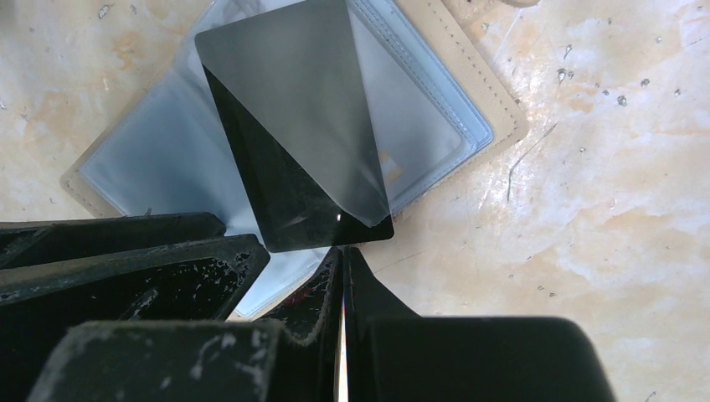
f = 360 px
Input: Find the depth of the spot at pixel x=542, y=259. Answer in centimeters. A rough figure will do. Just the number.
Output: 14
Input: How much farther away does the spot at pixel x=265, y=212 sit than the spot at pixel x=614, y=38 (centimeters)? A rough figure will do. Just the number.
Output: 3
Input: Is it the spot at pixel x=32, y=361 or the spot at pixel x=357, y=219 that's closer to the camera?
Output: spot at pixel x=32, y=361
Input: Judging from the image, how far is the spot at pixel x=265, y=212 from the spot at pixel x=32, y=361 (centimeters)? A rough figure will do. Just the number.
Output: 8
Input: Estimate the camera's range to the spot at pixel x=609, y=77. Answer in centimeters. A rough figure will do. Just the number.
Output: 11
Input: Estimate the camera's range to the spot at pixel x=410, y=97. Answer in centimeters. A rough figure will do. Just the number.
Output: 13
